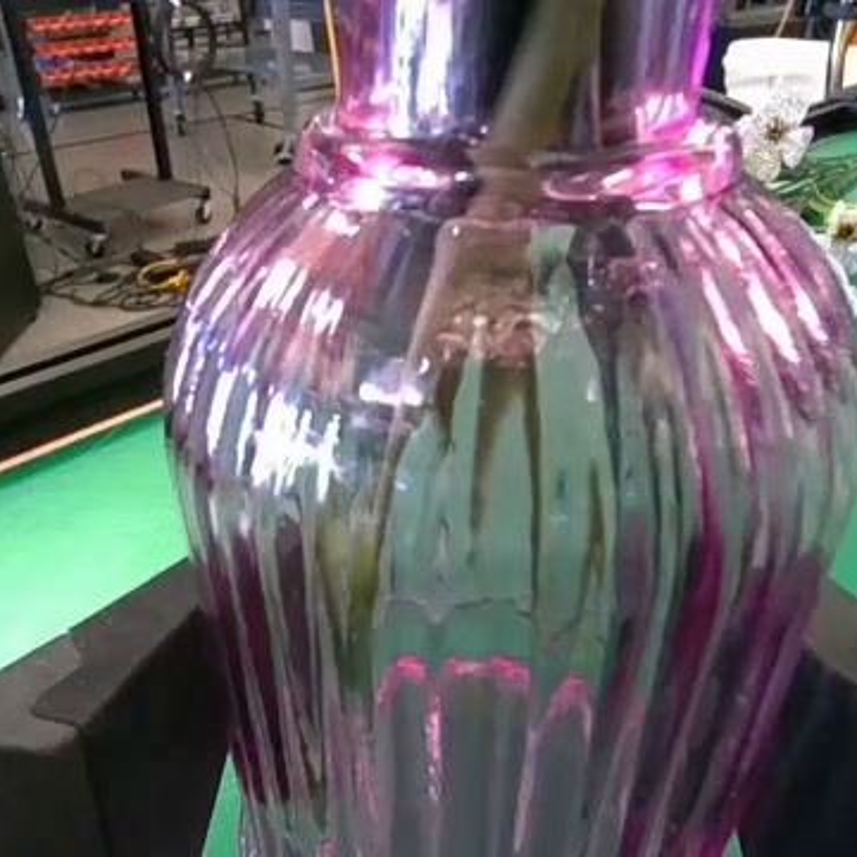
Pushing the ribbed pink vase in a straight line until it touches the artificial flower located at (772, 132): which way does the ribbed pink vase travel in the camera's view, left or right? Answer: Right.
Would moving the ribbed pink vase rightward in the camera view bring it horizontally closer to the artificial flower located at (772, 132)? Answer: Yes.
